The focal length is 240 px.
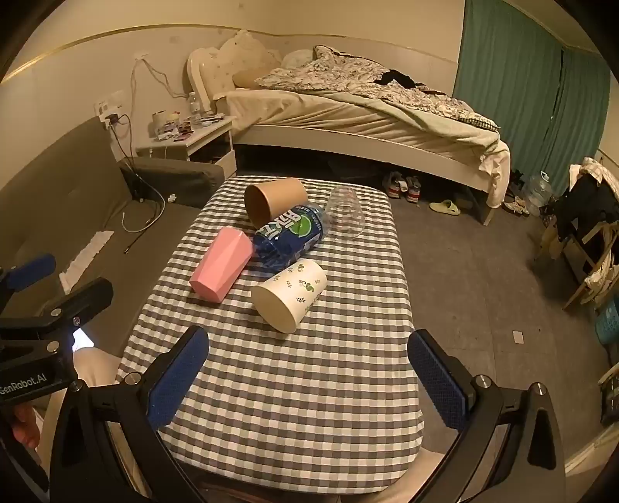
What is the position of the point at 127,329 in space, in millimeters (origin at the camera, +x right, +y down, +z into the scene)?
(-476, 182, 474)

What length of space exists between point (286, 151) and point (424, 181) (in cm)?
106.2

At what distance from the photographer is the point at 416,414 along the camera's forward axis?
0.719 ft

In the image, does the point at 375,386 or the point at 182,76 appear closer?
the point at 375,386

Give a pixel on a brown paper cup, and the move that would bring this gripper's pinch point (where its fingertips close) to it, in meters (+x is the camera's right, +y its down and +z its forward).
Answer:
[273,201], offset (-0.058, -0.129, 0.237)

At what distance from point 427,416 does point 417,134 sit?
1369 mm

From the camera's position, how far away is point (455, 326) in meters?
0.86

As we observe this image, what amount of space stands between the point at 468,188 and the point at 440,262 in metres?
0.99

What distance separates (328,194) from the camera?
0.51 m

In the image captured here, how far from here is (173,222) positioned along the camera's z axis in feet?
2.44

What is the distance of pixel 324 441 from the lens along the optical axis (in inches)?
7.98

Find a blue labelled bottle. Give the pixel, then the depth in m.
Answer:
(292, 238), 0.333 m

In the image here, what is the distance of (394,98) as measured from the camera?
1.09 m

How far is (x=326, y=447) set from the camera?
0.650 feet

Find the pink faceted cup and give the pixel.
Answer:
(223, 269)

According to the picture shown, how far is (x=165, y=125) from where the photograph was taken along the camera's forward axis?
90.1cm

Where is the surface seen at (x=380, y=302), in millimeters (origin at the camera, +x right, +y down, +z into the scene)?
(103, 62, 330)

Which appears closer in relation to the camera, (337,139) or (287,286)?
(287,286)

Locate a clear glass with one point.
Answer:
(346, 215)

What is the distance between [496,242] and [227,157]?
6.099 ft

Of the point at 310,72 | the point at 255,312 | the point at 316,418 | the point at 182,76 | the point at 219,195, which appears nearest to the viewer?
the point at 316,418
